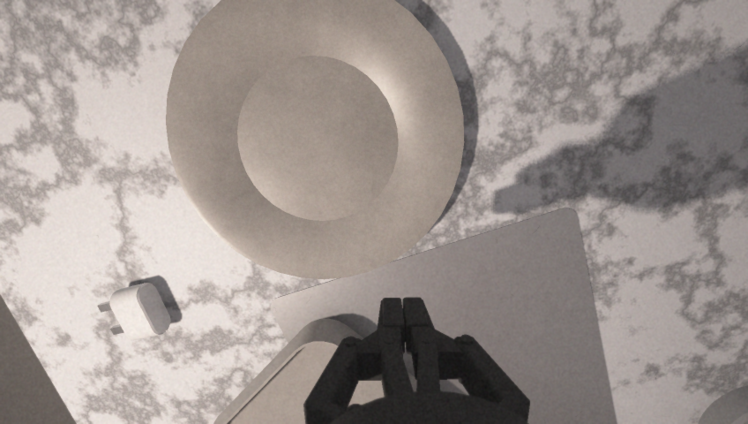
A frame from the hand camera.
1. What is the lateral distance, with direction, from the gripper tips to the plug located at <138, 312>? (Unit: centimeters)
19.8 centimeters to the left.
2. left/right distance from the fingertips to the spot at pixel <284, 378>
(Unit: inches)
3.7 inches to the left, more or less.
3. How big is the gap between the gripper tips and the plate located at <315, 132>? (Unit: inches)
approx 5.3 inches
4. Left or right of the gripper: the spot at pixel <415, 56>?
I'd say right.
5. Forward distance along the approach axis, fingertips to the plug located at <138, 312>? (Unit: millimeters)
77 millimeters or so.
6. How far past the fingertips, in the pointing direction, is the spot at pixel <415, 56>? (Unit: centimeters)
About 8.0 centimeters.
